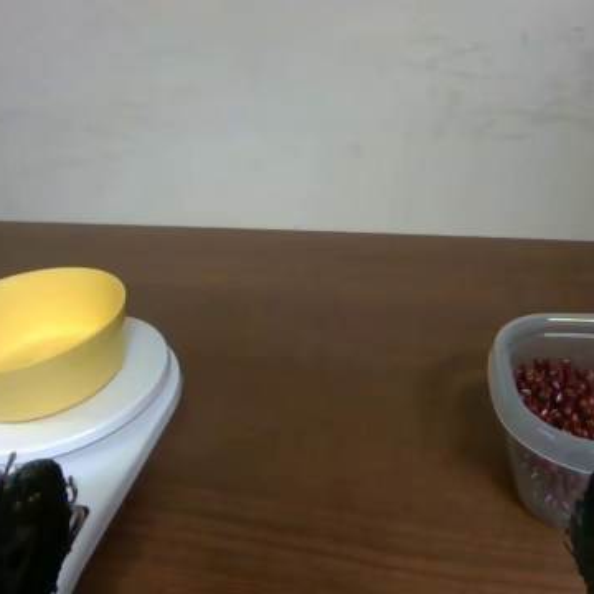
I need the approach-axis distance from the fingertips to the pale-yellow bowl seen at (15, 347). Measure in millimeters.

241 millimetres

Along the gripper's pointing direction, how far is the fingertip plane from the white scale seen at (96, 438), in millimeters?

171 millimetres

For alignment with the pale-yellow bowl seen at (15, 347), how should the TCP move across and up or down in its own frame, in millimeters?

214 millimetres left, 111 millimetres down

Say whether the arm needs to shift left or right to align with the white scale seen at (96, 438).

left

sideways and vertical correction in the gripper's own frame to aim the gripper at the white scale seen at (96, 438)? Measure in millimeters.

134 millimetres left, 129 millimetres down

